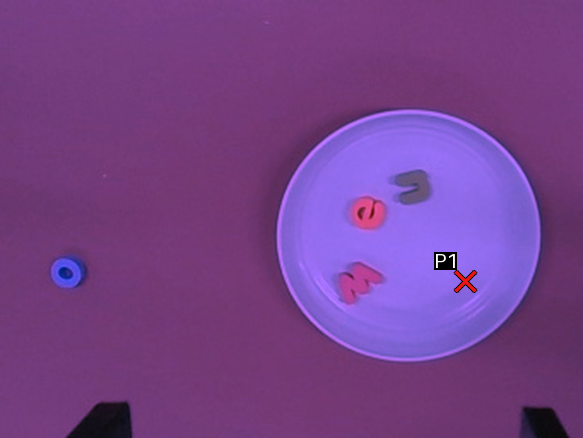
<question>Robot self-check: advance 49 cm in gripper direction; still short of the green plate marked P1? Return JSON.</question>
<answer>{"value": false}</answer>
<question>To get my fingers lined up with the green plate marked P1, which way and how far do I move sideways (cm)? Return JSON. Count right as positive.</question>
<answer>{"right_cm": 8.6}</answer>
